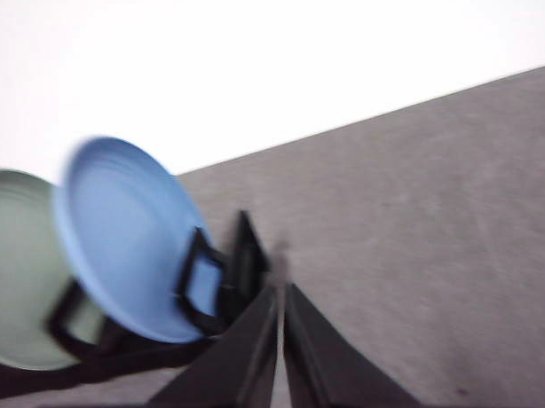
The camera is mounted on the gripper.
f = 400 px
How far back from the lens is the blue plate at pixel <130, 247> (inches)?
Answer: 14.3
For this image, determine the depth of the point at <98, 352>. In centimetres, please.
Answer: 39.4
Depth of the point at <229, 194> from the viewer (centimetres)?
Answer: 64.3
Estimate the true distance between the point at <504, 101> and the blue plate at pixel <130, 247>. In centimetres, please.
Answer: 58.4
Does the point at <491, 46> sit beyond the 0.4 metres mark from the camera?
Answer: yes
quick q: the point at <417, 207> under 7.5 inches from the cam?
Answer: no
